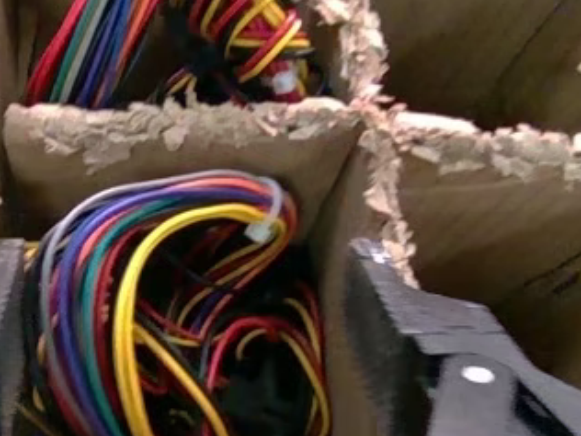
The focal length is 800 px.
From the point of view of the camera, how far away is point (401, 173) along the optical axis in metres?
0.193

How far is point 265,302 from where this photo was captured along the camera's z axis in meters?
0.211

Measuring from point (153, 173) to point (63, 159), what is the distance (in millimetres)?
21

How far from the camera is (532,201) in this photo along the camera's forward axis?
21.1 centimetres

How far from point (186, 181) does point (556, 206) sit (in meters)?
0.094

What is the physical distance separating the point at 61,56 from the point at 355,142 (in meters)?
0.072

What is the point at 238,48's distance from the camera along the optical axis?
0.197m

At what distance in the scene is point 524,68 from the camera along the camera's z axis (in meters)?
0.269

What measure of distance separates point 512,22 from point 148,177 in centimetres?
13.0

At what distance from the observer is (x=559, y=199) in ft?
0.691

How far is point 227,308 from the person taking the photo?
20.5 centimetres

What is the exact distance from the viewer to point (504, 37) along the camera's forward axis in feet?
0.863

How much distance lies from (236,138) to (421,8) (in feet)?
0.302

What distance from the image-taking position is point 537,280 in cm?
25.5

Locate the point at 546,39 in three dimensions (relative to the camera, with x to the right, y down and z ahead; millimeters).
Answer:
(74, -53, 259)

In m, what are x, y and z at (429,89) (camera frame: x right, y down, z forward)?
(0.044, -0.042, 0.281)

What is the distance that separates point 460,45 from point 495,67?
0.71 inches

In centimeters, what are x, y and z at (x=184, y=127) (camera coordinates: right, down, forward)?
(-2.4, -2.0, 17.9)
